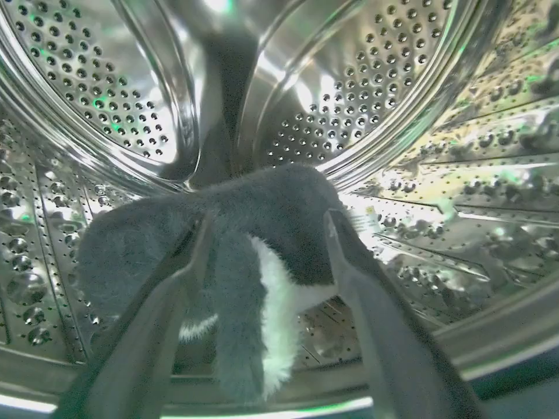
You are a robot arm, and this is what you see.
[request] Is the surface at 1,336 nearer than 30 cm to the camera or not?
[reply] yes
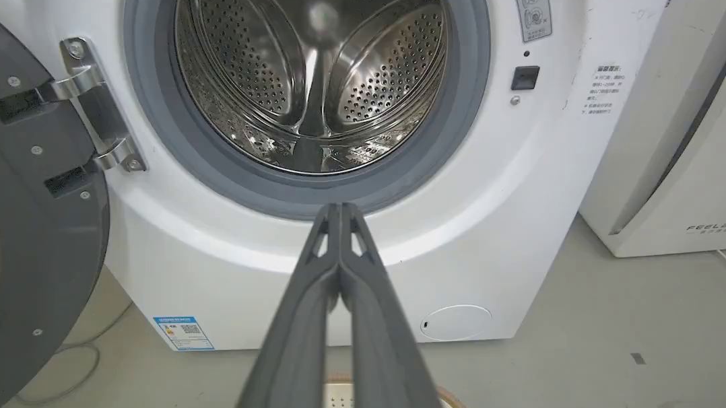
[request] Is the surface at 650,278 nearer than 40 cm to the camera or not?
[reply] no
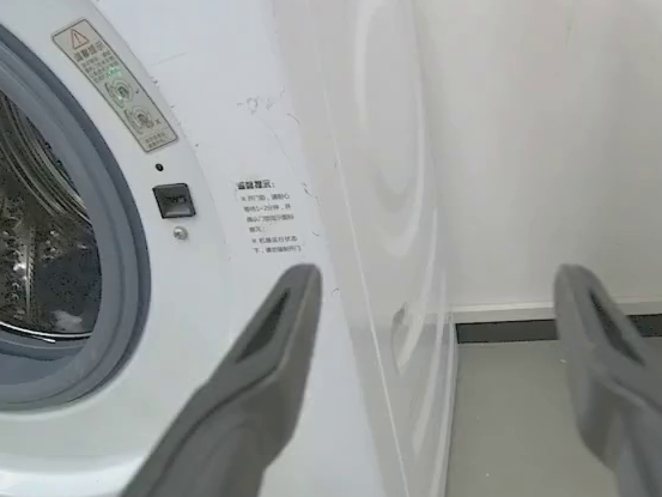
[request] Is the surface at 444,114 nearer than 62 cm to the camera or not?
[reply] no
